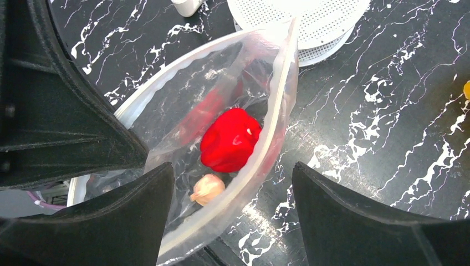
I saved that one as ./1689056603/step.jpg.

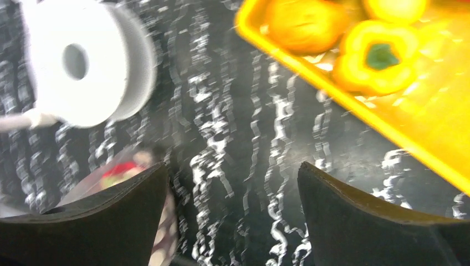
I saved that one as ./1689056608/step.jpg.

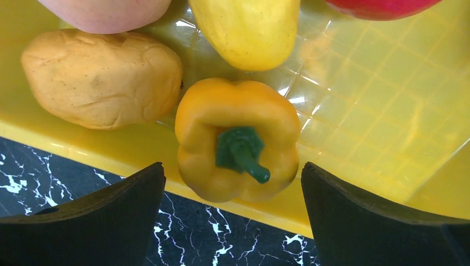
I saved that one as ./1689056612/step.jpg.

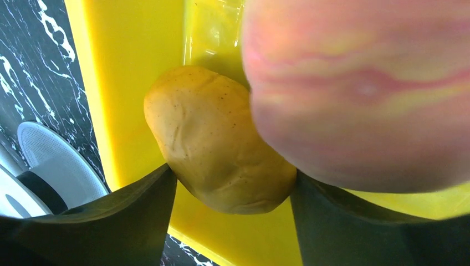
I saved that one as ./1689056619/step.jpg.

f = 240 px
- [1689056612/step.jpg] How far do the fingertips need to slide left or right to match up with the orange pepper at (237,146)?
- 0.3 cm to the right.
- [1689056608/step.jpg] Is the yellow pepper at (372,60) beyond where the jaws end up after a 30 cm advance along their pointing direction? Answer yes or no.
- No.
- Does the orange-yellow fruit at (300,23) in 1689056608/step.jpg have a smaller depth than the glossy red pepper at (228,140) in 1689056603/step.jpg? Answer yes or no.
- Yes.
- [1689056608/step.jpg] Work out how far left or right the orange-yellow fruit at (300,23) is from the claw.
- 7.4 cm to the right.
